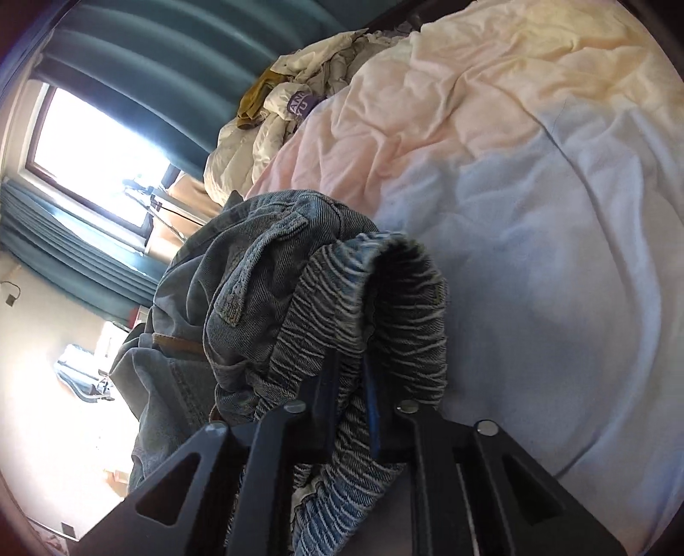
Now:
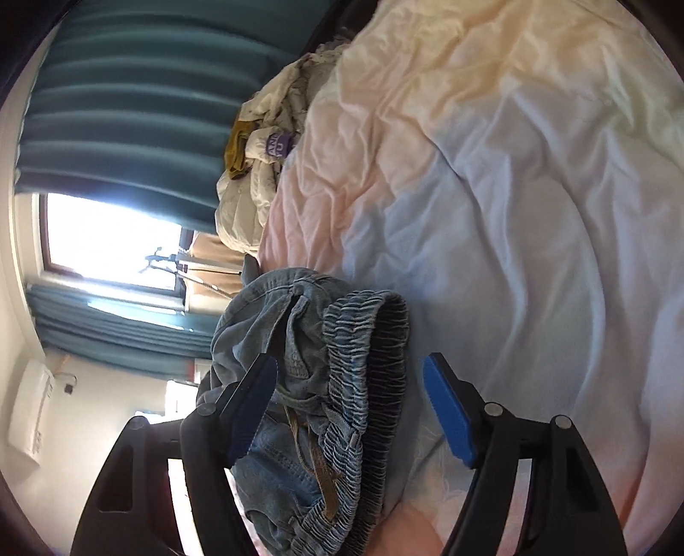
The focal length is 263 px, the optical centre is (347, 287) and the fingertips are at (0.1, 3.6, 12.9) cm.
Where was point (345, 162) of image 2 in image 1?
[409, 109]
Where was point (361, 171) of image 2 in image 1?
[429, 123]
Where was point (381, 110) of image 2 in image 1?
[470, 74]
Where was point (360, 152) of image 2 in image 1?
[434, 103]
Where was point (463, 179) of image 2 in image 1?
[573, 164]
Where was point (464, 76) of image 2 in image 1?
[579, 77]
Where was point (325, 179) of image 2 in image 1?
[373, 124]
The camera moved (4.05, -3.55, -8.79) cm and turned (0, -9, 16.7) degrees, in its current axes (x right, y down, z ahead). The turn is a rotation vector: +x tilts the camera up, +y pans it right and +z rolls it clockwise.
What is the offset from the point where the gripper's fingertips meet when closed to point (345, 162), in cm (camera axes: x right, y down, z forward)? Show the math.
In image 1: (409, 109)
Lens distortion: too large to triangulate
Depth by eye ≈ 28.5 cm
Right of the camera ≈ -0.3 cm
Down from the camera ≈ -14.7 cm
Offset = (right, down, depth) − fingertips = (-0.3, -14.7, 28.5) − (0.1, 3.6, 12.9) = (-0.4, -18.3, 15.6) cm
Between the fingers? no
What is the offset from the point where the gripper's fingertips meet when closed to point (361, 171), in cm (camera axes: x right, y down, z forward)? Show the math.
In image 1: (429, 123)
Lens distortion: too large to triangulate
Depth by eye ≈ 26.5 cm
Right of the camera ≈ 1.5 cm
Down from the camera ≈ -12.6 cm
Offset = (right, down, depth) − fingertips = (1.5, -12.6, 26.5) − (0.1, 3.6, 12.9) = (1.4, -16.2, 13.6) cm
Between the fingers? no
